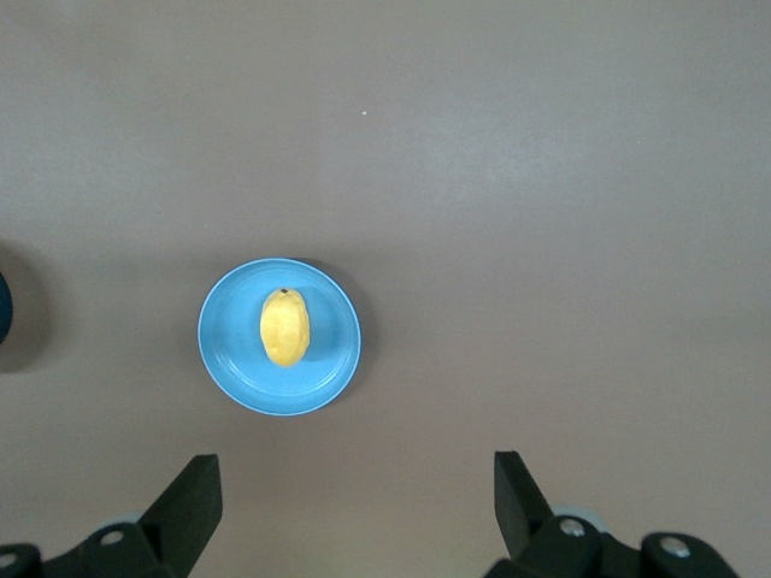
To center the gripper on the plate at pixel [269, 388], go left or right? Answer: left
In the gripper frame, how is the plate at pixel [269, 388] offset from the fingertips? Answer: left: 0.135 m, down: 0.111 m and forward: 0.413 m
